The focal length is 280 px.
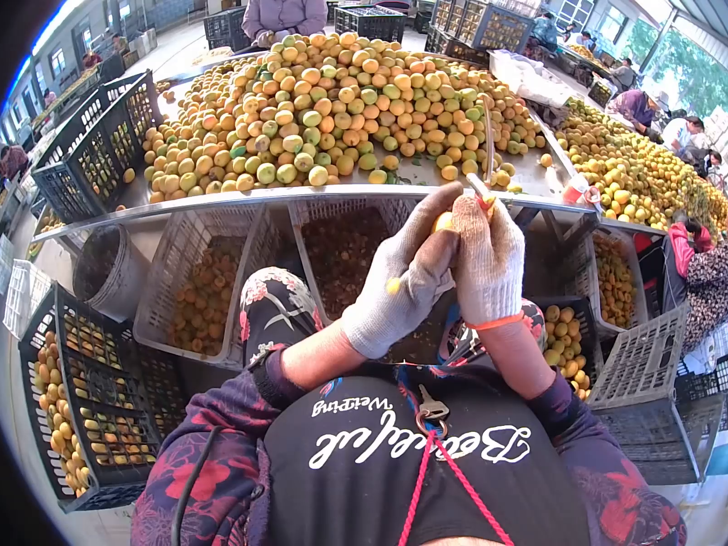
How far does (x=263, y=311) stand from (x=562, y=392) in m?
0.453

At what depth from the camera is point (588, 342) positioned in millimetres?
651

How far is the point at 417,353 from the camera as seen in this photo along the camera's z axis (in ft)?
2.798

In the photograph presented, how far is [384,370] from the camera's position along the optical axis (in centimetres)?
25.9

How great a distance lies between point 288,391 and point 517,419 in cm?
20.6

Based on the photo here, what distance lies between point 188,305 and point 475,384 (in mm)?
893

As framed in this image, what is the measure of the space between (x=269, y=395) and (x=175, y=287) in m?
0.769

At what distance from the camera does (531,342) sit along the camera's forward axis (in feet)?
0.724

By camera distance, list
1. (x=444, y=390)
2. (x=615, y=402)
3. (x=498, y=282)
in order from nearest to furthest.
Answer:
1. (x=498, y=282)
2. (x=444, y=390)
3. (x=615, y=402)

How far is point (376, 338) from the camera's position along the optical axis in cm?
22.9

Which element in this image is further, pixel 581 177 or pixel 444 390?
pixel 581 177

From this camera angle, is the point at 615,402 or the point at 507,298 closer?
the point at 507,298

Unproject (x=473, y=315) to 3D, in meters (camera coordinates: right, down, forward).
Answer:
(0.089, 0.035, 0.214)

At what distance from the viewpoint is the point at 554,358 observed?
0.614 meters

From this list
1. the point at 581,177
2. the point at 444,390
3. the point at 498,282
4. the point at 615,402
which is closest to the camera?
the point at 498,282

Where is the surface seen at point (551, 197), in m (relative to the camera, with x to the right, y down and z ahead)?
(0.552, -0.229, 0.675)

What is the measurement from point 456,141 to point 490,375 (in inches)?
25.29

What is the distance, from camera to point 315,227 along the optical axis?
1.013 meters

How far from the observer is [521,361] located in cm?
21.4

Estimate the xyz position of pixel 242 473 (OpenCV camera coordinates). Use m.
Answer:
(-0.098, 0.150, 0.156)

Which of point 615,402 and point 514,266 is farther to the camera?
point 615,402

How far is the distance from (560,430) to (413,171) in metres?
0.650

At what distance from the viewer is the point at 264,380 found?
0.810ft
